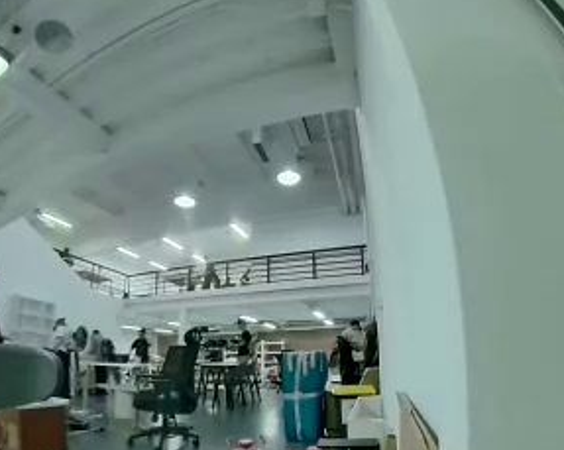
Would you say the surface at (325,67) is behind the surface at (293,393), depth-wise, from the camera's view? no
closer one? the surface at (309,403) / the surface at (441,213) the surface at (441,213)
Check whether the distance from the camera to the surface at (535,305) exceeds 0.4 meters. no
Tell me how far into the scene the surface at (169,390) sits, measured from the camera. approx. 2.38 meters
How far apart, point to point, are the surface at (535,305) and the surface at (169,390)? approx. 2.94 meters
